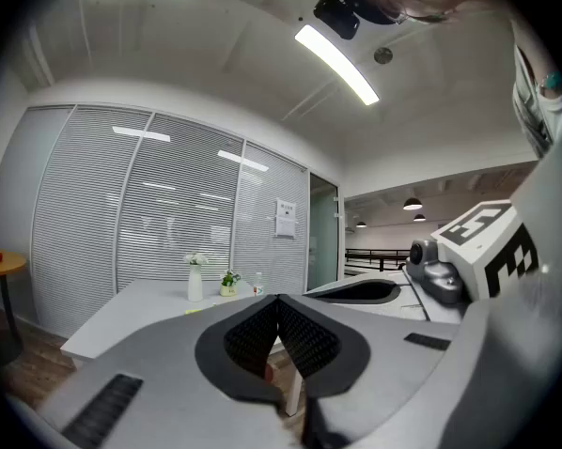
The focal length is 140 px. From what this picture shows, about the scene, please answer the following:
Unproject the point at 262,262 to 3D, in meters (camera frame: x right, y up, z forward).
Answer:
(-0.218, -0.458, 1.657)

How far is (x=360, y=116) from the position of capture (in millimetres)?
2231

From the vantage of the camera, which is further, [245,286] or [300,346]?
[245,286]

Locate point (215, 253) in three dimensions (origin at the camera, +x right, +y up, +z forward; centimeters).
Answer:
(-66.2, -29.4, 134.6)

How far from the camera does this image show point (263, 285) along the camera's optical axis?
163.0 cm

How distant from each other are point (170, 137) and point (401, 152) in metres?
3.423

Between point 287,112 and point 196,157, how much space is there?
6.038 feet

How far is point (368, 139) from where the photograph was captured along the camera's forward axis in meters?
2.469

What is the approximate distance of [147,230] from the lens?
3.189 ft

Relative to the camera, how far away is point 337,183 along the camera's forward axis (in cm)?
278.1

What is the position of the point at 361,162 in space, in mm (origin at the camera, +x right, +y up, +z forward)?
(1694, 1307, 2610)

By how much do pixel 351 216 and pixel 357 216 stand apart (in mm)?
242

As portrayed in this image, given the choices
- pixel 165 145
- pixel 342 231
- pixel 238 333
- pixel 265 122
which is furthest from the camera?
pixel 342 231

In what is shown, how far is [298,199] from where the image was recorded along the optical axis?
6.917 ft

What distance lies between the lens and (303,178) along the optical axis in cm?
221.4

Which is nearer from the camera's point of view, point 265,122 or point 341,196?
point 265,122

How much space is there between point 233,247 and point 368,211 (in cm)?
491.6

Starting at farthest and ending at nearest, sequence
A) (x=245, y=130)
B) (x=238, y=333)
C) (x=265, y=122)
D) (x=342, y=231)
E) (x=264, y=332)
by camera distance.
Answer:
(x=342, y=231)
(x=265, y=122)
(x=245, y=130)
(x=264, y=332)
(x=238, y=333)

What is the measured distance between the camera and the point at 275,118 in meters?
1.972

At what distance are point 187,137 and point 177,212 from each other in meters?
0.842

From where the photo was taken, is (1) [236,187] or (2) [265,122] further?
(2) [265,122]

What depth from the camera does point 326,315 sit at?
0.238 ft

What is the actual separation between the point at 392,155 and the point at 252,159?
2.482m
